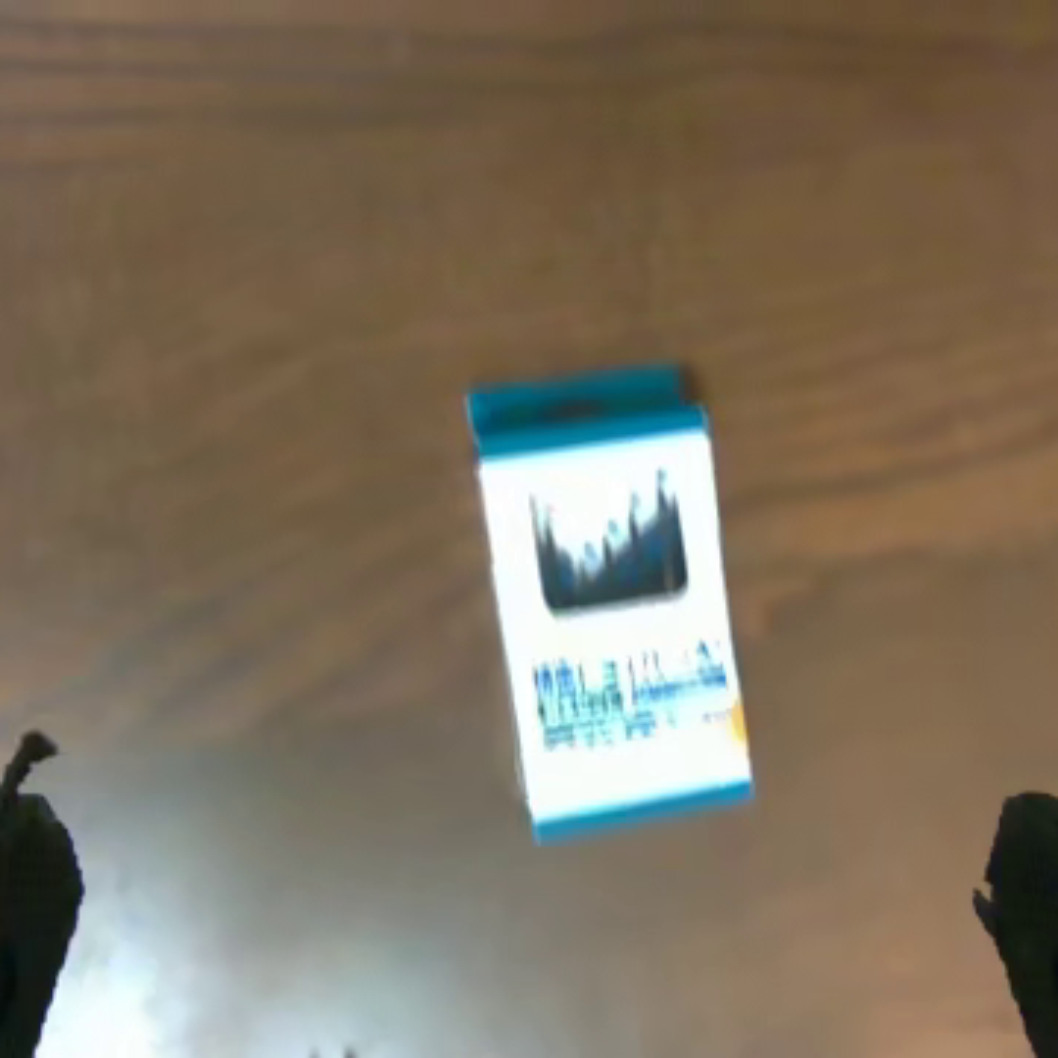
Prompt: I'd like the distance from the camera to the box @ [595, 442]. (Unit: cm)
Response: 30.9 centimetres

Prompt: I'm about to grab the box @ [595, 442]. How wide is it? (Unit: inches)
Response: 2.9 inches

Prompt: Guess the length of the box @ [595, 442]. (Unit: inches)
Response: 5.9 inches

